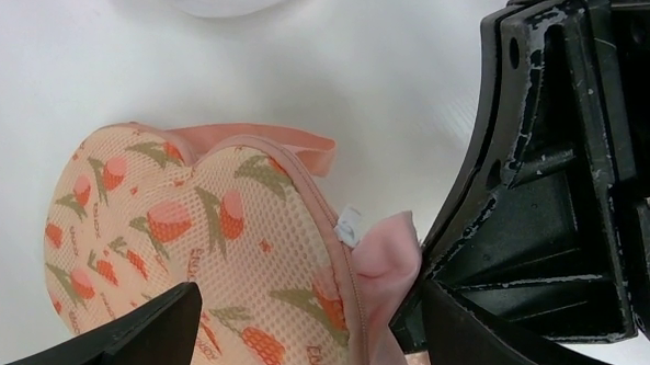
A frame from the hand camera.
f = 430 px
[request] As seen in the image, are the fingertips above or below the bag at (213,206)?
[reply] below
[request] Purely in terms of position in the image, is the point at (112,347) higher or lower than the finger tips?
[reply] lower
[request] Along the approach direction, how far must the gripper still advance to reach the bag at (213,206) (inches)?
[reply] roughly 1.8 inches
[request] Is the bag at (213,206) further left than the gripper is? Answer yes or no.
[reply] yes
